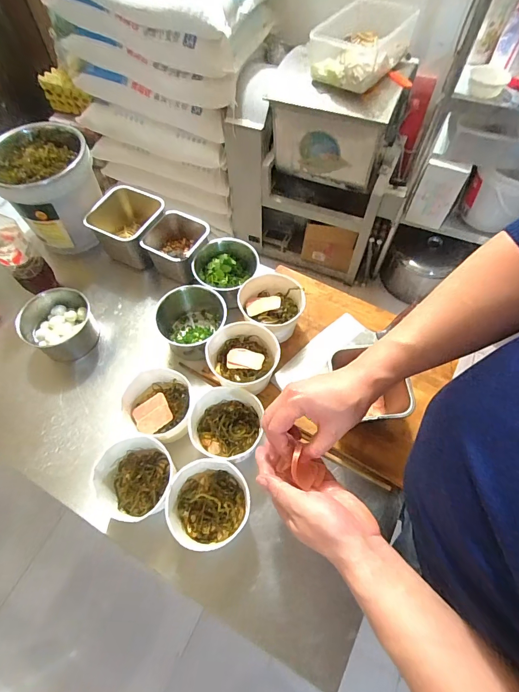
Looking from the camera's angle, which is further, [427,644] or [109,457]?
[109,457]

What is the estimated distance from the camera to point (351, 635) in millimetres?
486

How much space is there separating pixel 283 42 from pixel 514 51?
778 millimetres

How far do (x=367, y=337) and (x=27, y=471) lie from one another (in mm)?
648

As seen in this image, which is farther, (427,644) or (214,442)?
(214,442)

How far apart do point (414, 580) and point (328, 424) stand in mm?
163

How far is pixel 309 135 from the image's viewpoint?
1.308 meters

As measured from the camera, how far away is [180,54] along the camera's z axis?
1261 millimetres

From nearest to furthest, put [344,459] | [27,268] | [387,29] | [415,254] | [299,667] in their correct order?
[299,667], [344,459], [27,268], [387,29], [415,254]

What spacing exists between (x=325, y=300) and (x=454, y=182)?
931mm

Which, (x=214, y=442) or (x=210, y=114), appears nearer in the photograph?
(x=214, y=442)

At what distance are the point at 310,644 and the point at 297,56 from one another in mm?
1621

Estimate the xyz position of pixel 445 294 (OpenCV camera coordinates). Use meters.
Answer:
(0.201, -0.056, 0.399)

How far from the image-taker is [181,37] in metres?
1.213

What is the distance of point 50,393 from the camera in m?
0.673

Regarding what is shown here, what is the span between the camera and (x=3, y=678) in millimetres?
1088

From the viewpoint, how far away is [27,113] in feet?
5.792

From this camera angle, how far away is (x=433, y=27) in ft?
3.974

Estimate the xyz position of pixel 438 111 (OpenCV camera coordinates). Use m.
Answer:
(0.569, -0.748, 1.185)

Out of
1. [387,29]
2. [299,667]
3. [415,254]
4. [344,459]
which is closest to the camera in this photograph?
[299,667]

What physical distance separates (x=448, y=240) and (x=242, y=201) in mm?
912

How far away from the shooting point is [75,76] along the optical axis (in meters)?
1.553

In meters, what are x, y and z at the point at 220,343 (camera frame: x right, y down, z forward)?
(-0.071, -0.004, 0.647)
